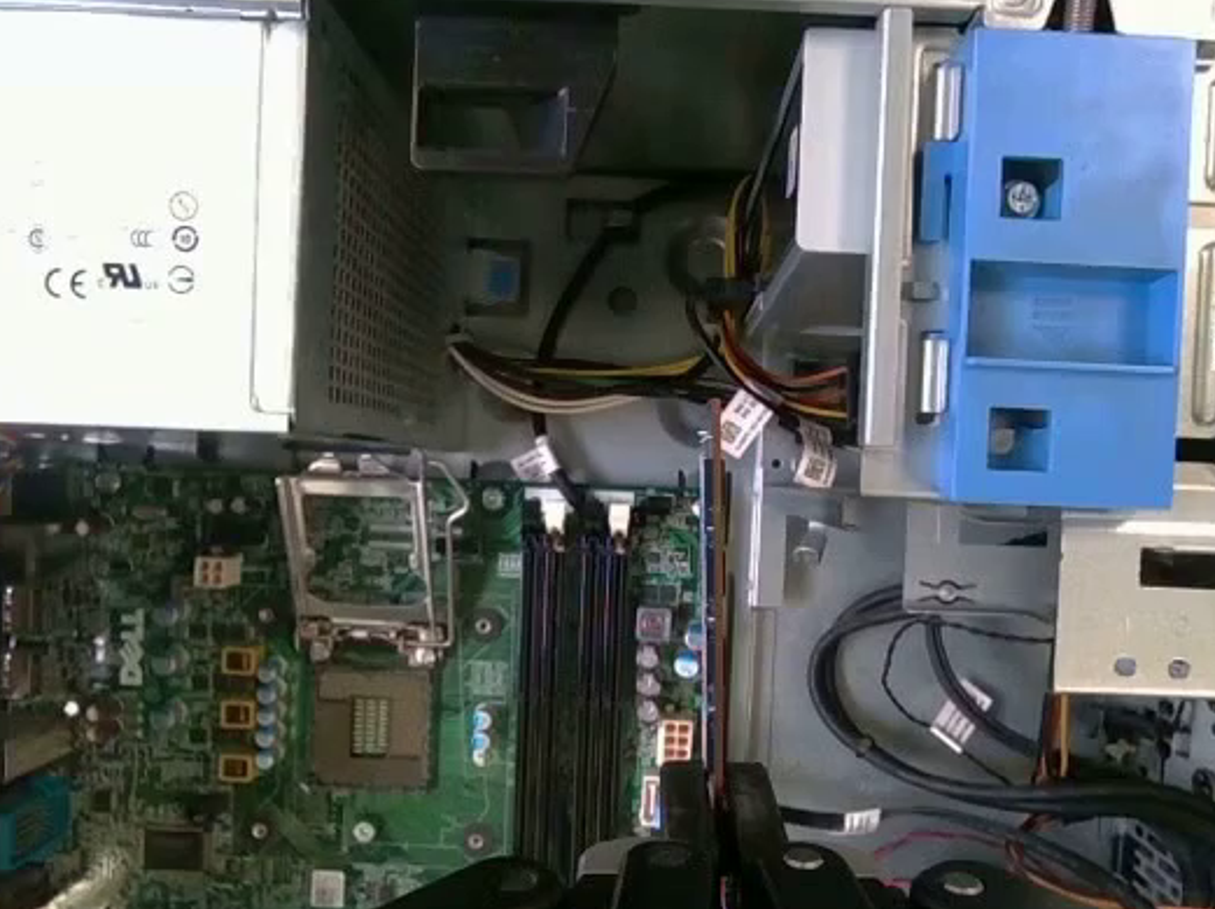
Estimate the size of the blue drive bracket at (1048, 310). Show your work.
Actual span ≈ 8.1 cm
Edge pixels: (1039, 505), (1063, 32)
Span in the image = √((1063 - 1039)² + (505 - 32)²) = 474 px
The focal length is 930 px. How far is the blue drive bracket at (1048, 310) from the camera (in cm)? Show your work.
Distance from the camera = focal length · actual span / span in the image = 930 · 8.1 / 474 = 15.9 cm
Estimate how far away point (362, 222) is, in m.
0.206
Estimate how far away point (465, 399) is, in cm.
31.9
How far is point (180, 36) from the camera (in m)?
0.168
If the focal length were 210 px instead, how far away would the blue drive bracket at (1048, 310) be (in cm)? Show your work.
Distance from the camera = focal length · actual span / span in the image = 210 · 8.1 / 474 = 3.6 cm
